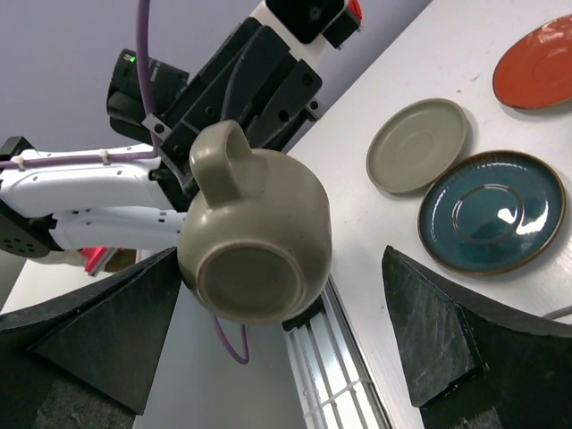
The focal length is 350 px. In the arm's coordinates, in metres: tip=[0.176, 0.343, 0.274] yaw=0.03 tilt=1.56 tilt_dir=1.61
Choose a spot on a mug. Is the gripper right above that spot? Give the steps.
Mug: pixel (255, 237)
Where the gripper would land: (504, 374)
Gap right in the image: about 0.016 m (measured parallel to the ground, though from here the point appears left of the landing spot)
Gap up in the image: about -0.010 m (measured parallel to the ground, though from here the point appears above the landing spot)
Image right, in the arm's axes = (cos(yaw), sin(yaw)) = (cos(0.03), sin(0.03)) = (1.000, 0.030)
Image up, in the arm's axes = (-sin(yaw), cos(yaw)) = (-0.030, 1.000)
Move = gap right * image right + gap up * image up = 0.016 * (1.000, 0.030) + (-0.010) * (-0.030, 1.000) = (0.016, -0.010) m
Target = tip + move = (0.176, 0.343) + (0.016, -0.010) = (0.192, 0.333) m
Length of the move = sqrt(0.016^2 + (-0.010)^2) = 0.019 m
Lined up (within 0.02 m)? 0.019 < 0.02, so yes
